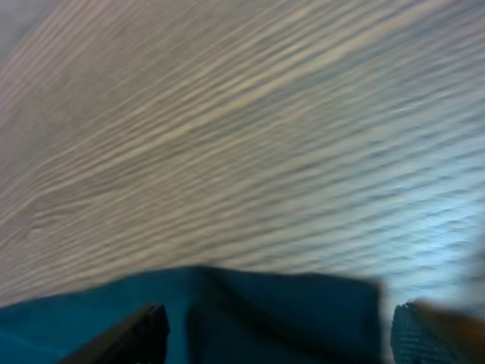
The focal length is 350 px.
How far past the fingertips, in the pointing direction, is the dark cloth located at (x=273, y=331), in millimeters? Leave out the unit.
18
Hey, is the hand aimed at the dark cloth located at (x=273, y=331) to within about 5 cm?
yes
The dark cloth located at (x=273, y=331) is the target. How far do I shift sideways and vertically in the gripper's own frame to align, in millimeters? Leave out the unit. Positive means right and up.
(-2, -22)
